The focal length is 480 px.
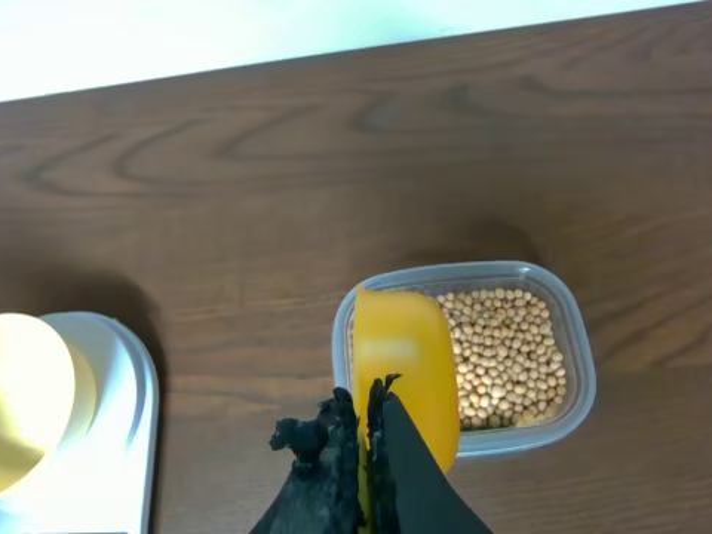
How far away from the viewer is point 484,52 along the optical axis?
486 mm

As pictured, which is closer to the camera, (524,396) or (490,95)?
(524,396)

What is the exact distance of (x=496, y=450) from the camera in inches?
11.35

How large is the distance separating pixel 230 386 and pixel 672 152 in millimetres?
434

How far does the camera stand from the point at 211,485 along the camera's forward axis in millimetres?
355

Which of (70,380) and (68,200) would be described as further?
(68,200)

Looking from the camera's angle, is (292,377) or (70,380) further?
(292,377)

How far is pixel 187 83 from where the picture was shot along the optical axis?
498 mm

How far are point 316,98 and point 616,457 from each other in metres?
0.401

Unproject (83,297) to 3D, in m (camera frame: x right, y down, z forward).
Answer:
(-0.241, 0.027, 0.420)

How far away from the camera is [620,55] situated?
1.559 feet

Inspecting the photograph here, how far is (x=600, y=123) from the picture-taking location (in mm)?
447

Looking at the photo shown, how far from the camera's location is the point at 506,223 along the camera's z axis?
0.415m

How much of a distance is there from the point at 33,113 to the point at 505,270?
50.6cm

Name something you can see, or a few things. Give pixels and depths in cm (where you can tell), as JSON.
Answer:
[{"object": "clear tub", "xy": [576, 370]}, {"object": "yellow scoop", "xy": [407, 370]}, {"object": "beans", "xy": [509, 356], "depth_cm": 32.3}]

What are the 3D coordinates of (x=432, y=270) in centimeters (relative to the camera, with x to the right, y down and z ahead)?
(5.1, 0.2, 32.7)

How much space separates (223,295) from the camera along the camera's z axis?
409 mm

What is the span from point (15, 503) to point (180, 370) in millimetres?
142
